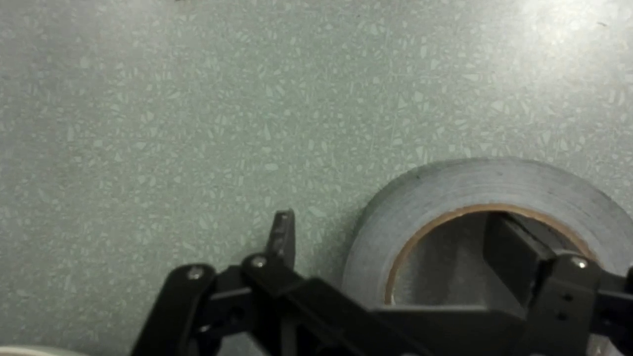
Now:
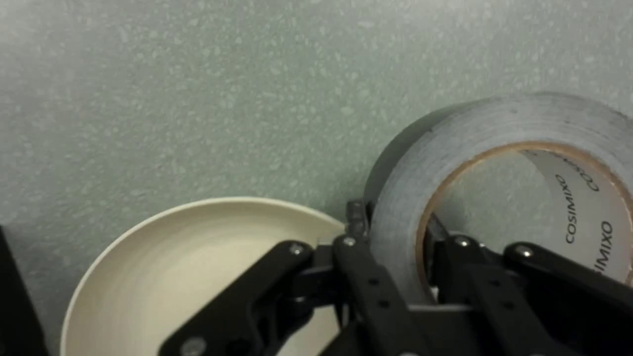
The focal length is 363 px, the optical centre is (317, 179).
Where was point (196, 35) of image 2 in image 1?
[136, 157]
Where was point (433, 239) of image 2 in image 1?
on the gripper
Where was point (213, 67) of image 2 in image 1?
[142, 195]
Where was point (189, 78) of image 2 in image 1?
[114, 197]
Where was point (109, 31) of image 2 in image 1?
[55, 124]
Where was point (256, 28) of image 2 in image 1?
[198, 172]
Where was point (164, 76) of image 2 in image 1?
[91, 186]
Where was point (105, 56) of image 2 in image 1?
[43, 146]
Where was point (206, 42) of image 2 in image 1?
[143, 167]
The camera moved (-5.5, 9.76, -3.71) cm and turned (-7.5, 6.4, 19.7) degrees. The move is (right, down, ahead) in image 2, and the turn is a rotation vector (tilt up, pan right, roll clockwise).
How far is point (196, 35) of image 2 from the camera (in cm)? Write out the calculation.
Match in image 1: (136, 157)
Lens distortion: small
Without the rotation = (136, 157) rotated by (7.5, -6.4, -19.7) degrees = (77, 181)
Disparity in y = 181 - 35 = 146 px
Pixels from centre = 181 - 179 = 2 px
Depth = (focal length × move down - pixels from centre × move ahead) / disparity = (363 × 9.76 - 2 × (-3.71)) / 146 = (3542.88 - (-7.42)) / 146 = 3550.3 / 146 = 24.3 cm
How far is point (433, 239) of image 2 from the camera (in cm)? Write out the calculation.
Match in image 1: it moves with the camera, so can't triangulate
Estimated depth ≈ 13.8 cm
